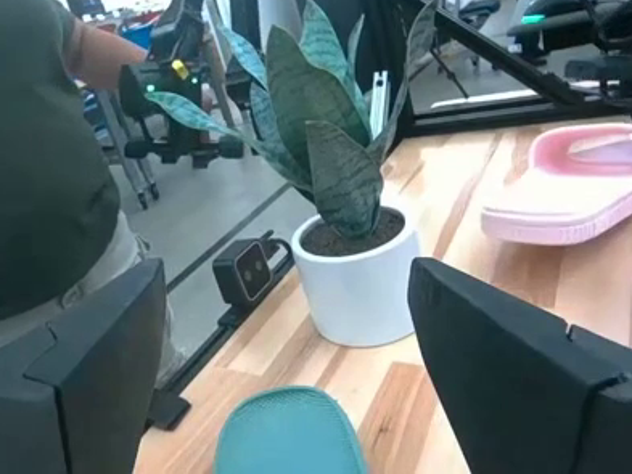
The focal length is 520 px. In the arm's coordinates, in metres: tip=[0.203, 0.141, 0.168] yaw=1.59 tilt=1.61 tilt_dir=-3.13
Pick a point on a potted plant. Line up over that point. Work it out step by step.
Potted plant: pixel (319, 143)
Where the gripper would land: below the image
Offset right in the image ≈ 0.031 m
Offset up in the image ≈ 0.216 m
Image right, in the arm's axes = (cos(yaw), sin(yaw)) = (cos(1.59), sin(1.59)) = (-0.019, 1.000)
Image up, in the arm's axes = (-sin(yaw), cos(yaw)) = (-1.000, -0.019)
Move = offset right · image right + offset up · image up = 0.031 · (-0.019, 1.000) + 0.216 · (-1.000, -0.019) = (-0.217, 0.027) m
New position = tip + move = (0.203, 0.141) + (-0.217, 0.027) = (-0.014, 0.168) m
Length of the move = √((-0.217)² + 0.027²) = 0.219 m
Already lined up (within 0.02 m)? 0.219 ≥ 0.02, so no
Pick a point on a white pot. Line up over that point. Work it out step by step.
White pot: pixel (357, 283)
Where the gripper would land: below the image
Offset right in the image ≈ 0.036 m
Offset up in the image ≈ 0.223 m
Image right, in the arm's axes = (cos(yaw), sin(yaw)) = (cos(1.59), sin(1.59)) = (-0.019, 1.000)
Image up, in the arm's axes = (-sin(yaw), cos(yaw)) = (-1.000, -0.019)
Move = offset right · image right + offset up · image up = 0.036 · (-0.019, 1.000) + 0.223 · (-1.000, -0.019) = (-0.224, 0.032) m
New position = tip + move = (0.203, 0.141) + (-0.224, 0.032) = (-0.021, 0.173) m
Length of the move = √((-0.224)² + 0.032²) = 0.226 m
Already lined up (within 0.02 m)? 0.226 ≥ 0.02, so no
